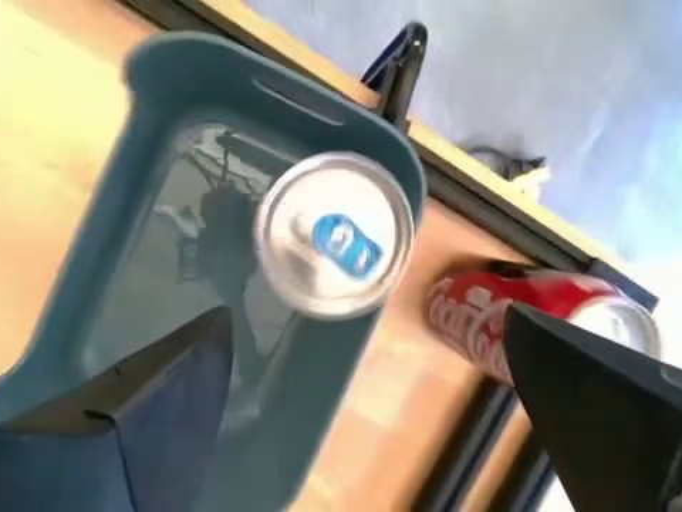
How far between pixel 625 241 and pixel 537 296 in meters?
1.359

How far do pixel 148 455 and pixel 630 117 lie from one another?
156.2 centimetres

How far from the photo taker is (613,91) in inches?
50.73

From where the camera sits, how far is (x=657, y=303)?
0.324 m

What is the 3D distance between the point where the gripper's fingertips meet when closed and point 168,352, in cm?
4.9

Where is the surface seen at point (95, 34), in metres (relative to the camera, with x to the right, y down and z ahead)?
(-0.135, -0.122, 0.250)

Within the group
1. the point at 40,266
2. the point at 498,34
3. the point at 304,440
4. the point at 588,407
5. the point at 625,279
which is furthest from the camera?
the point at 498,34

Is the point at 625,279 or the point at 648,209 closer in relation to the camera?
the point at 625,279

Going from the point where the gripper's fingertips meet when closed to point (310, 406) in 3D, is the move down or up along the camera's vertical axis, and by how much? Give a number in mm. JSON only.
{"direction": "down", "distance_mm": 60}

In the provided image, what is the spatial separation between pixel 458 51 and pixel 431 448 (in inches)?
43.34

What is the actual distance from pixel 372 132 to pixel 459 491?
0.250 m

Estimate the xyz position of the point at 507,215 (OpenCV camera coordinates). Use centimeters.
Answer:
(10.9, -2.6, 30.2)

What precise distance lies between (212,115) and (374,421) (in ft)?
0.717

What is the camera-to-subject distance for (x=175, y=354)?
78mm

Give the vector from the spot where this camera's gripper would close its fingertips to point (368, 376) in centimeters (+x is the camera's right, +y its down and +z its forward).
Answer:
(1.0, 6.1, 19.5)

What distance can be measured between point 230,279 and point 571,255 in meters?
0.224

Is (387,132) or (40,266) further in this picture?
(40,266)

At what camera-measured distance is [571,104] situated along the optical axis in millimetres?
1261

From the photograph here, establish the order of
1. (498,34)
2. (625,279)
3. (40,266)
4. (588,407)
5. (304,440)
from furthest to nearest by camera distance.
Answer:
(498,34) > (625,279) > (40,266) > (304,440) > (588,407)

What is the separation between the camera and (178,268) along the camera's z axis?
269 millimetres

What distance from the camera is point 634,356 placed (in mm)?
79

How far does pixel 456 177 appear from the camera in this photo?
0.938ft

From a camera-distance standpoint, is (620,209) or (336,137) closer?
(336,137)

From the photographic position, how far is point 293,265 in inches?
5.80

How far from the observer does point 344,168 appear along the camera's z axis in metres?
0.147

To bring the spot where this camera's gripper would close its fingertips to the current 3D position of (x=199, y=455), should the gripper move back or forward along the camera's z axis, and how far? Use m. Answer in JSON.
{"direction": "back", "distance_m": 0.025}

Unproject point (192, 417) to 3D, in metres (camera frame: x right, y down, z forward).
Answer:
(-0.026, 0.028, 0.081)
